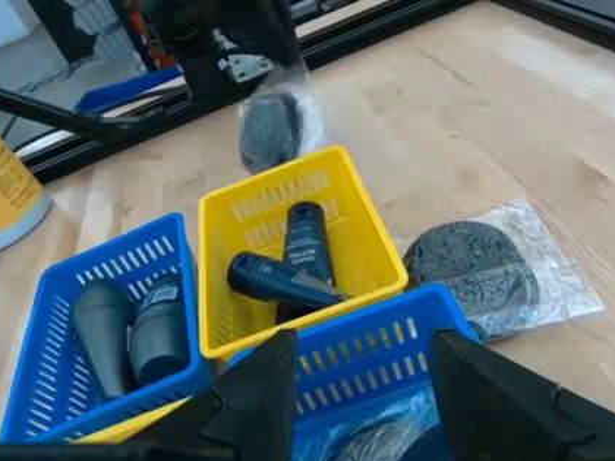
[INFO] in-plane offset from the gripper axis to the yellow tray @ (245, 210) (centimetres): 6.5 left, 2.9 down
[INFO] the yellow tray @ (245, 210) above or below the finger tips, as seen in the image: above
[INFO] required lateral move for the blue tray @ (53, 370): left
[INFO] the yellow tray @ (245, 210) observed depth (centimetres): 35.4
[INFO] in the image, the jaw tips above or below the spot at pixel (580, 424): above
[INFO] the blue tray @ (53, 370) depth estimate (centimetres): 29.4
